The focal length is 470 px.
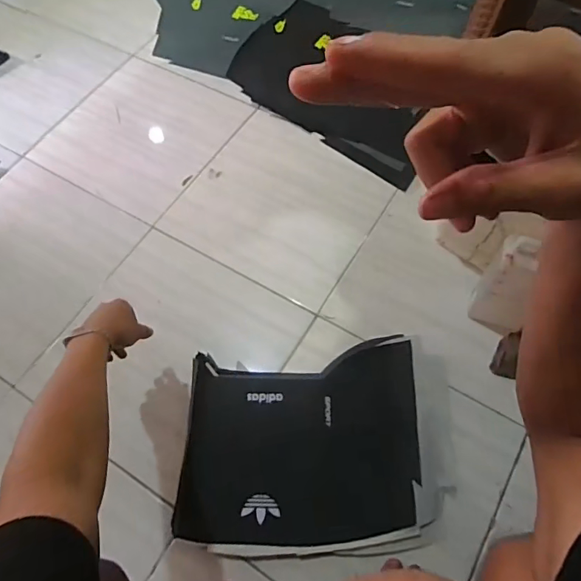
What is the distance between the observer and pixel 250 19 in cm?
124.4

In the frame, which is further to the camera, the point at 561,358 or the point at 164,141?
the point at 164,141

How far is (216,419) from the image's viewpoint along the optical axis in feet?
2.483

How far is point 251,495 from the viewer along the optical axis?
71.1cm

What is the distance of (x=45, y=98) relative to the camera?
117.9cm

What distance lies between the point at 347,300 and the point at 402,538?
398 millimetres

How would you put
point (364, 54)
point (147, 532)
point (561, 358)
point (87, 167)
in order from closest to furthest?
point (364, 54) < point (561, 358) < point (147, 532) < point (87, 167)

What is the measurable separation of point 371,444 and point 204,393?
0.282 metres

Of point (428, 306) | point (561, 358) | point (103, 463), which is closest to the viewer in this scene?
point (561, 358)

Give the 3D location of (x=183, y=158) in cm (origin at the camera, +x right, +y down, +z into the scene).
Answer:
(-24.0, -29.4, 104.5)

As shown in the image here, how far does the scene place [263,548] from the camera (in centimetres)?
67.6

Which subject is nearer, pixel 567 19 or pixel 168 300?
pixel 168 300

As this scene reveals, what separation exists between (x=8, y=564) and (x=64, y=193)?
87.9cm

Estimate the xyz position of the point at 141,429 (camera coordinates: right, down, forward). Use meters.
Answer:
(-0.256, 0.239, 0.802)

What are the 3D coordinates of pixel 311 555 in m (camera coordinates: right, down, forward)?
(0.030, 0.379, 0.669)

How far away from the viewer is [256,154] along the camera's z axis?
1051mm

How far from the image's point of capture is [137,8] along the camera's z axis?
54.04 inches

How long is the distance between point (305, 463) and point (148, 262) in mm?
483

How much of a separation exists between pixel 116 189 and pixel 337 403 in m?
0.644

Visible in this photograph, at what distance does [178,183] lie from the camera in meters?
1.009

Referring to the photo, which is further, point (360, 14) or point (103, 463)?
point (360, 14)

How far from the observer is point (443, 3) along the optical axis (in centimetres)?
121.6

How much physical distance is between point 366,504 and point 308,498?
0.088 m
